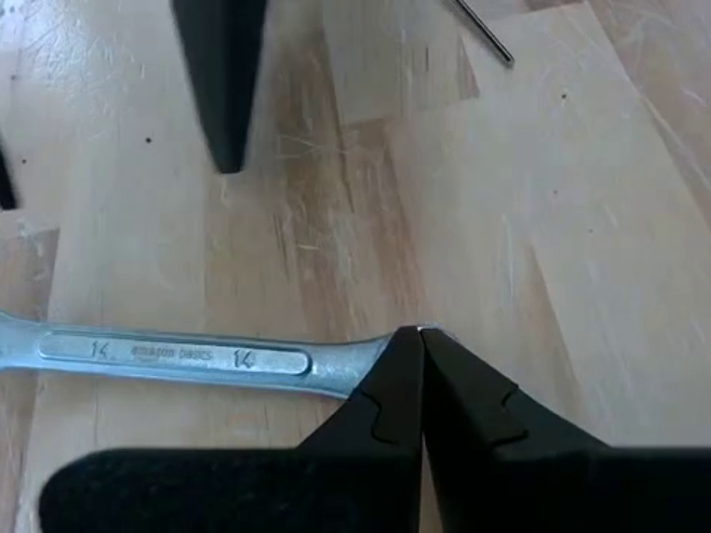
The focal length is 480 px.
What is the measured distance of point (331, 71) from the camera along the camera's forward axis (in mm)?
138

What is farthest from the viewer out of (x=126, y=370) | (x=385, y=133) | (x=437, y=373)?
(x=385, y=133)

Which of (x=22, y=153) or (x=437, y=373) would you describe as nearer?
(x=437, y=373)

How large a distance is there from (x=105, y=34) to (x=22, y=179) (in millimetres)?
58

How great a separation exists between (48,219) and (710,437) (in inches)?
6.29

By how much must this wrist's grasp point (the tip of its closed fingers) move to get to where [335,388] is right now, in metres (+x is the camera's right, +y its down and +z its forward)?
(-0.020, 0.006, -0.011)

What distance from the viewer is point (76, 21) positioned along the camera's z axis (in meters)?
0.164

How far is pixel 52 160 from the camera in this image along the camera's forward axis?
0.453 feet

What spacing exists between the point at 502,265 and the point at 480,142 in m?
0.034

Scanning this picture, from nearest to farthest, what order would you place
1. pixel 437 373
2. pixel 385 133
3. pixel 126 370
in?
pixel 437 373
pixel 126 370
pixel 385 133

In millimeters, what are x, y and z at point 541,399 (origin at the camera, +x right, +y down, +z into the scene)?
(37, 27, 95)

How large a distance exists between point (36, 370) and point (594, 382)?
0.403 ft

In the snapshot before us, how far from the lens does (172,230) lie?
0.397ft

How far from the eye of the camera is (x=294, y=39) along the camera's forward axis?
0.477 ft

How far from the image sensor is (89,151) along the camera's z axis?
0.137m

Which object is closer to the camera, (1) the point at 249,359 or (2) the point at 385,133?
(1) the point at 249,359

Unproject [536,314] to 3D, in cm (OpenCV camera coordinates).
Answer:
(3.8, 1.0, 10.0)

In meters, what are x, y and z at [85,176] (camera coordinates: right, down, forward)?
(-0.073, -0.024, 0.133)

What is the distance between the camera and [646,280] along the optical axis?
100 mm

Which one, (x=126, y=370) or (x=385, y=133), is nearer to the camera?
(x=126, y=370)

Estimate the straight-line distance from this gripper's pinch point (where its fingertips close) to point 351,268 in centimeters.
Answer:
2.5

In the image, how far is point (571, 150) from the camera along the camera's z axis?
0.115 metres

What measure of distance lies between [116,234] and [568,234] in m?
0.110

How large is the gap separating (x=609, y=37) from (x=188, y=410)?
0.467 feet

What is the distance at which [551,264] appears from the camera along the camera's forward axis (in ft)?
0.343

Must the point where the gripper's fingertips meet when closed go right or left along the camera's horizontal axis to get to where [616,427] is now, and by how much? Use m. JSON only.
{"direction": "right", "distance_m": 0.035}

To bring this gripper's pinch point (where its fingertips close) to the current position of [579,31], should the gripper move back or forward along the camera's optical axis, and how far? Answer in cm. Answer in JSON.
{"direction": "forward", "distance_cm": 2.1}
